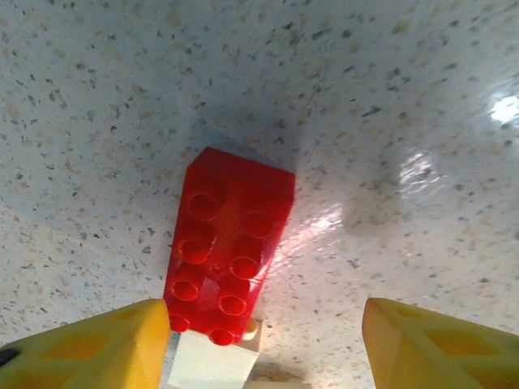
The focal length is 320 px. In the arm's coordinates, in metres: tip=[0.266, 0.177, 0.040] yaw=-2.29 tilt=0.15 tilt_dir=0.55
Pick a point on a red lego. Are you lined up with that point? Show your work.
Red lego: pixel (237, 200)
Spot straight below the gripper: (276, 257)
Gap right in the picture ≈ -0.008 m
Gap up in the picture ≈ 0.032 m
Picture right, in the arm's axes = (cos(yaw), sin(yaw)) = (cos(-2.29), sin(-2.29)) = (-0.659, -0.752)
Picture up, in the arm's axes = (-sin(yaw), cos(yaw)) = (0.752, -0.659)
Move = gap right · picture right + gap up · picture up = -0.008 · (-0.659, -0.752) + 0.032 · (0.752, -0.659) = (0.029, -0.015) m
New position = tip + move = (0.266, 0.177) + (0.029, -0.015) = (0.295, 0.162) m
Length of the move = √(0.029² + (-0.015)²) = 0.033 m
Lined up (within 0.02 m)? 0.033 ≥ 0.02, so no
